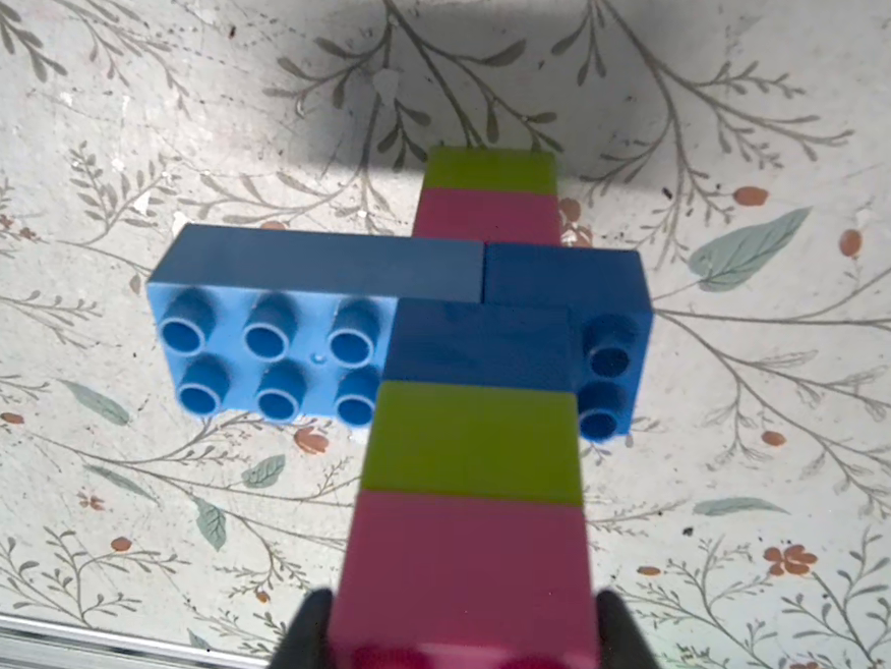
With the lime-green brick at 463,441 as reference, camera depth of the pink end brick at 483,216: farther.
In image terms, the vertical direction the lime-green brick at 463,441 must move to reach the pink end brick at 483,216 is up.
